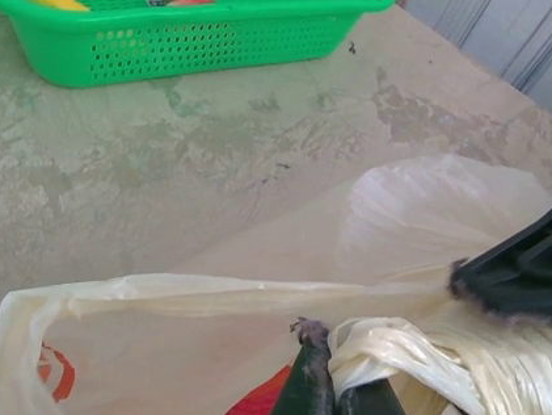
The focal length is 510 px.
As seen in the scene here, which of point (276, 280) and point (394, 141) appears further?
point (394, 141)

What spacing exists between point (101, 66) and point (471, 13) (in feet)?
1.692

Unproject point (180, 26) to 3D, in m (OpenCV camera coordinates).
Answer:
(-0.075, -0.142, 0.401)

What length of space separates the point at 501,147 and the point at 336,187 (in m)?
0.230

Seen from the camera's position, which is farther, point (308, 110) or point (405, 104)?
point (405, 104)

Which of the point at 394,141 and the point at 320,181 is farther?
the point at 394,141

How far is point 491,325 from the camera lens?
110mm

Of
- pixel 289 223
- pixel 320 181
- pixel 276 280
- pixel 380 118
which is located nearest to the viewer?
pixel 276 280

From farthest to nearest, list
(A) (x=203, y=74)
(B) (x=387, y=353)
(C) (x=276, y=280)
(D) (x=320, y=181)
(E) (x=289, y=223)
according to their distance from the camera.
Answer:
(A) (x=203, y=74), (D) (x=320, y=181), (E) (x=289, y=223), (C) (x=276, y=280), (B) (x=387, y=353)

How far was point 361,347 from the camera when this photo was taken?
0.259 ft

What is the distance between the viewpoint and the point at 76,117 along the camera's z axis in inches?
16.43

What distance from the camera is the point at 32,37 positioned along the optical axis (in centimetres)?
37.3

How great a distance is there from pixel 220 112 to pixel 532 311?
389 mm

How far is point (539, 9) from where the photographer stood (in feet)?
2.039

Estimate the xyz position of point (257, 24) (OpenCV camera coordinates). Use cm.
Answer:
(-1.6, -15.9, 43.8)

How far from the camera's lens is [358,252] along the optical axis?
1.334 feet

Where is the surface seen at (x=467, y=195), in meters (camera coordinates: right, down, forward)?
(0.185, -0.012, 0.478)

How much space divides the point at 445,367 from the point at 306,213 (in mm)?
332

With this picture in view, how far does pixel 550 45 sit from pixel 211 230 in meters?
0.534

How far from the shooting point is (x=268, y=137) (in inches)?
18.16

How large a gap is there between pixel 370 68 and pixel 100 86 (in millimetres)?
291

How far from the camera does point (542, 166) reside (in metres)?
0.553

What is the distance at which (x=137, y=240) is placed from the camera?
37.0 centimetres
